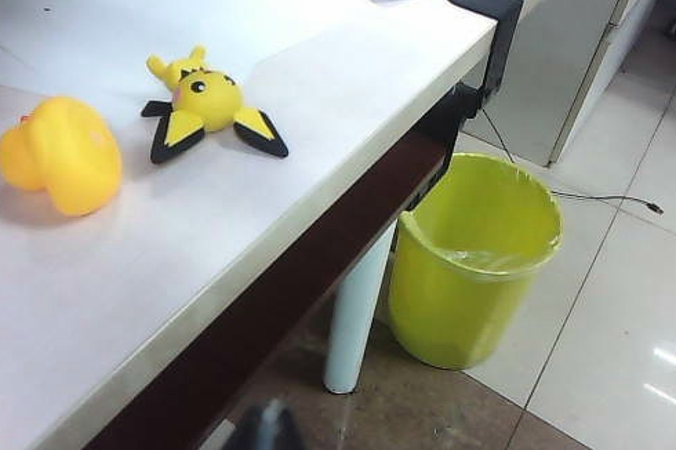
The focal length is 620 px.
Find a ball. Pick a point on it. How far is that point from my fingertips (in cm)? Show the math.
Where the fingertips would meet: pixel (271, 426), depth: about 9.5 cm
Ball: pixel (58, 153), depth: about 23.8 cm
Forward = object depth - fingertip depth = 23.8 - 9.5 = 14.3 cm
Right of the fingertips: about -9.5 cm
Down from the fingertips: about -4.6 cm
Straight-line distance = sqrt(forward^2 + right^2 + down^2) = sqrt(14.3^2 + (-9.5)^2 + (-4.6)^2) = 17.8 cm
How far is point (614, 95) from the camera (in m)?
1.824
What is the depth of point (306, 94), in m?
0.342
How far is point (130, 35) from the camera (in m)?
0.371
